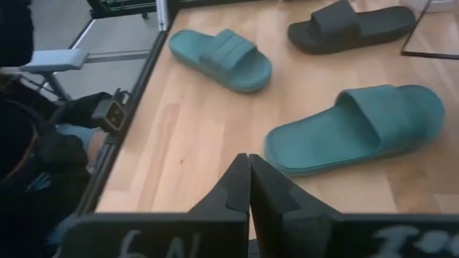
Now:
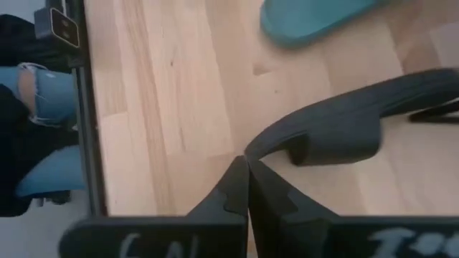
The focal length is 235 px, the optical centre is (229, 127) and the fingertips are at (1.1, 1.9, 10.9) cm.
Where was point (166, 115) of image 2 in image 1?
[158, 204]
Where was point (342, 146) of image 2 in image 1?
out of view
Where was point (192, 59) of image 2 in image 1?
[199, 162]
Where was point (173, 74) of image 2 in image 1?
[179, 171]
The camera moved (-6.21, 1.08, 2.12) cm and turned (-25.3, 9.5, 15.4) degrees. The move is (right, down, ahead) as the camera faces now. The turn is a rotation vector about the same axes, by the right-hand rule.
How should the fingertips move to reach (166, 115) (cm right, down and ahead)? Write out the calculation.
Match in image 1: (158, 204)
Lens distortion: small
Corrected for the turn = (158, 204) rotated by (25.3, -9.5, -15.4) degrees = (128, 121)
Shift in x = 128 - 166 = -38 px
Pixels from centre = 128 - 229 = -101 px
Depth = (focal length * move right - pixels from centre * move ahead) / shift = (235 * (-6.21) - (-101) * 2.12) / (-38) = (-1459.35 - (-214.12)) / (-38) = -1245.23 / (-38) = 32.8 cm
Right of the camera = (x - centre x) * depth / focal length = (166 - 229) * 32.8 / 235 = -8.8 cm
Down from the camera = (y - centre y) * depth / focal length = (115 - 127) * 32.8 / 235 = -1.7 cm
From the fingertips = (right, down, depth) - fingertips = (-8.8, -1.7, 32.8) - (1.1, 1.9, 10.9) = (-9.9, -3.6, 21.9) cm
If I closed now, would that point be between the fingertips? no
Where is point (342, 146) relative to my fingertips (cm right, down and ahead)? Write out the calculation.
Match in image 1: out of view, so can't triangulate
Depth by eye ≈ 21.1 cm
Right of the camera ≈ 10.3 cm
Down from the camera ≈ 1.7 cm
From the fingertips = (right, down, depth) - fingertips = (10.3, 1.7, 21.1) - (1.1, 1.9, 10.9) = (9.2, -0.2, 10.2) cm
If I closed now, would that point be between the fingertips? no
